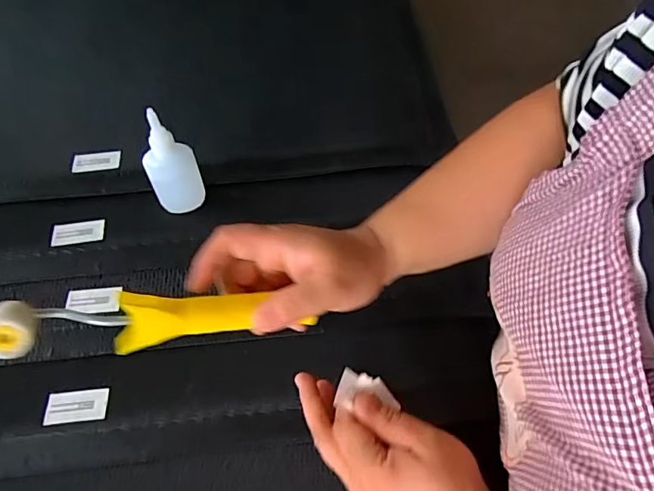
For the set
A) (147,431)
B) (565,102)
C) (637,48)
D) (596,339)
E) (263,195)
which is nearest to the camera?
(596,339)

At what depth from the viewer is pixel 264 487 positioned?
1.260ft

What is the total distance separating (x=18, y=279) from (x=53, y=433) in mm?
160

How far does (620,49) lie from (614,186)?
0.078 meters

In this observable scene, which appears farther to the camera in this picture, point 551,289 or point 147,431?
point 147,431

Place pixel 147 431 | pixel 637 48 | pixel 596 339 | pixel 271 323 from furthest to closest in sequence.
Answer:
pixel 147 431 → pixel 271 323 → pixel 637 48 → pixel 596 339

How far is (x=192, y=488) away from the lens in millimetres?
386

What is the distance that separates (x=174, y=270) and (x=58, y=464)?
18.7 centimetres

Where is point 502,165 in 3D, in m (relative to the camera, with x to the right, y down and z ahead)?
(0.136, -0.062, 0.378)

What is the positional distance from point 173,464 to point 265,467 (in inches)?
2.92

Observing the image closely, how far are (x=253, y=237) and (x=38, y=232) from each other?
0.295 meters

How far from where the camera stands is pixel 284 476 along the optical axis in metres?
0.388

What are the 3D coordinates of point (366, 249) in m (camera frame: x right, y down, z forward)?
(0.029, 0.003, 0.354)

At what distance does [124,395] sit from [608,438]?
0.366 metres

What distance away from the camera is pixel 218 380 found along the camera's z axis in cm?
42.5

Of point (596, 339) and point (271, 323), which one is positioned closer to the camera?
point (596, 339)

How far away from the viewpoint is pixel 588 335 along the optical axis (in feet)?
0.741

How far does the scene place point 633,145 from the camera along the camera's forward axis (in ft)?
0.757

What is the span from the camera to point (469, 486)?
324 mm

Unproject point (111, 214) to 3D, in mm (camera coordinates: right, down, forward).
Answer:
(-226, -33, 515)

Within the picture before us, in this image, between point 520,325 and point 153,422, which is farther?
point 153,422

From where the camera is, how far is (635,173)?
226 millimetres

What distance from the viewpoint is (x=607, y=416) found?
206mm
